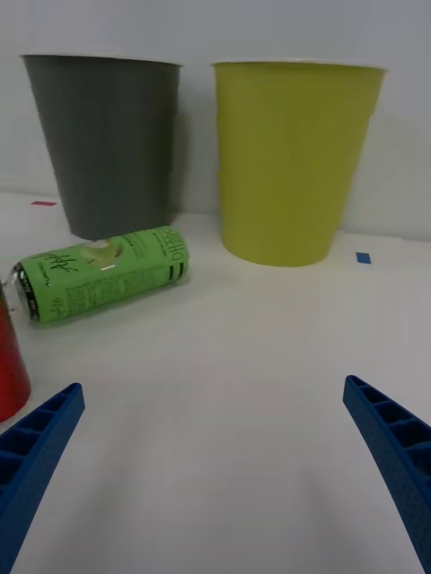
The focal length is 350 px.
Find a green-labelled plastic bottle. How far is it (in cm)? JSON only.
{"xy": [58, 283], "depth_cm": 30.5}
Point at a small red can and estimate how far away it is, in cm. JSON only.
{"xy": [13, 379], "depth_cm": 22.8}
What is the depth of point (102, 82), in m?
0.393
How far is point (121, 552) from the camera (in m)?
0.174
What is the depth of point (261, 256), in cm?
46.2
